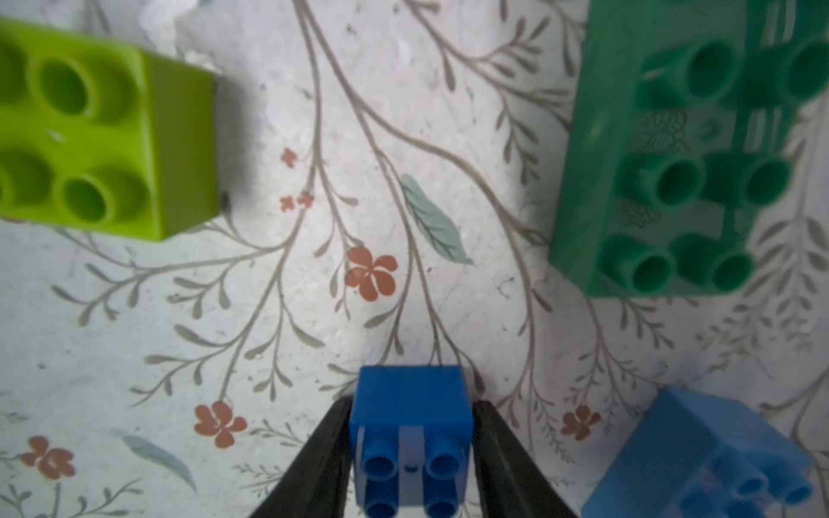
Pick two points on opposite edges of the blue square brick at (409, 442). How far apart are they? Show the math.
Physical span ≈ 3.3 cm
Edge pixels: (351, 442), (470, 442)
Apparent span = 470 - 351 = 119 px
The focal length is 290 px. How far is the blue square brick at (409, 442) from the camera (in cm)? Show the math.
Distance = focal length · physical span / apparent span = 290 · 3.3 / 119 = 8.0 cm
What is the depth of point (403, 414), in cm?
7.8
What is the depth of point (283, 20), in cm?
6.1
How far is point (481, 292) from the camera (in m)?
0.084
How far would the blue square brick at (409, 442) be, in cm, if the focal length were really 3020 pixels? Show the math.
Distance = focal length · physical span / apparent span = 3020 · 3.3 / 119 = 83.7 cm
